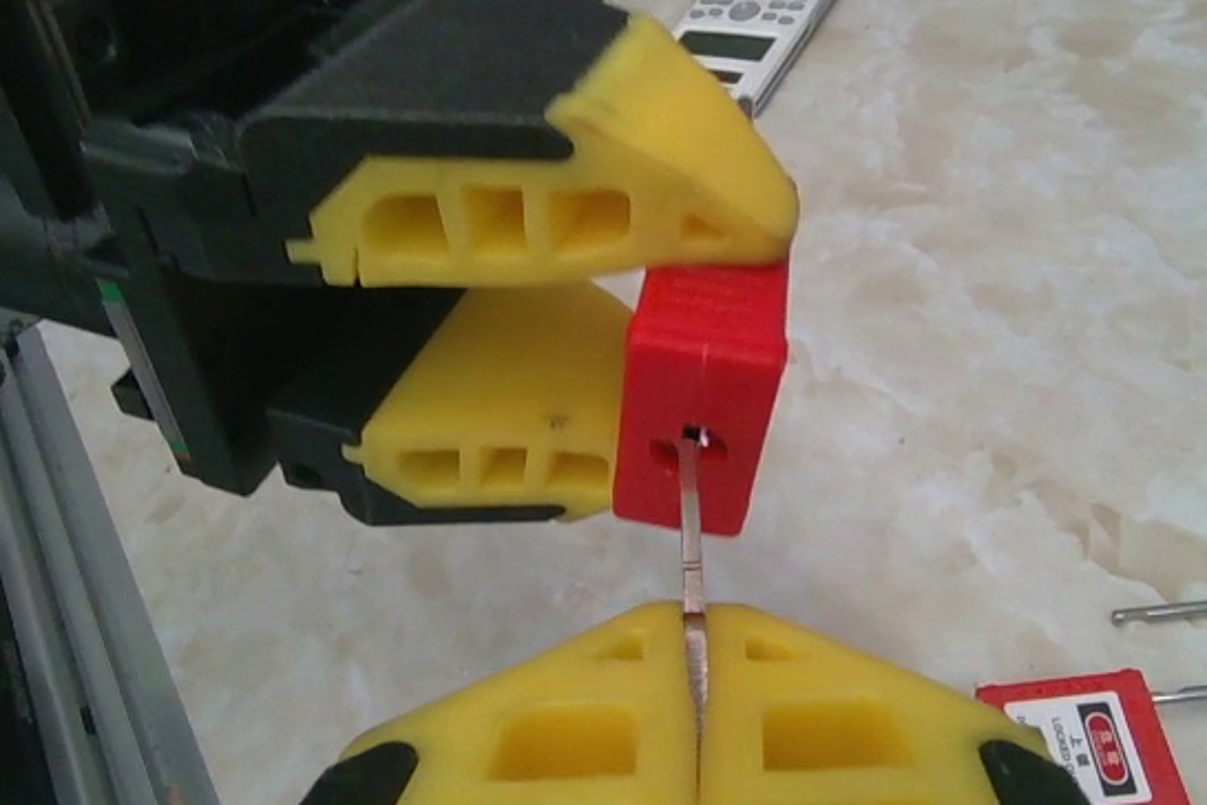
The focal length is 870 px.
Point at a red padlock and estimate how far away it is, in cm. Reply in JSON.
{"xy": [706, 368], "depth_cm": 10.8}
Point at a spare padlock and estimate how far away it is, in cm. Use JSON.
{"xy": [1082, 746], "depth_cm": 22.8}
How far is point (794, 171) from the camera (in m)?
0.429
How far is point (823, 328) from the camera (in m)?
0.363
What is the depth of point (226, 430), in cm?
13.7
